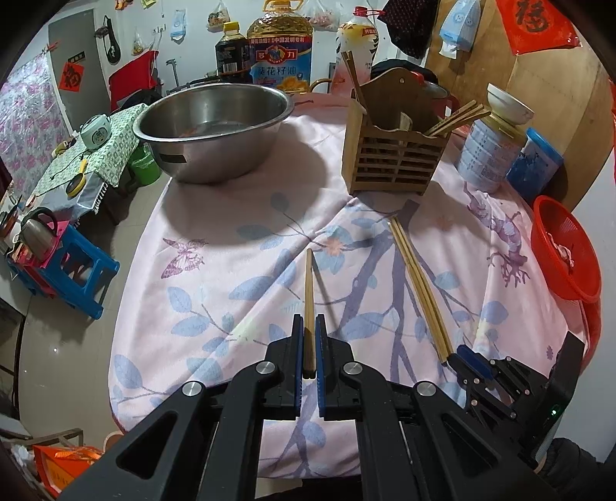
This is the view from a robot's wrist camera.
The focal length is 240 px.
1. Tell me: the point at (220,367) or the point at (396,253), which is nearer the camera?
It looks like the point at (220,367) is nearer.
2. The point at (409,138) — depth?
Depth: 27.6 centimeters.
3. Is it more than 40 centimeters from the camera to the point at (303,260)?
no
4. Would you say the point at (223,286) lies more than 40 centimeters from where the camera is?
no
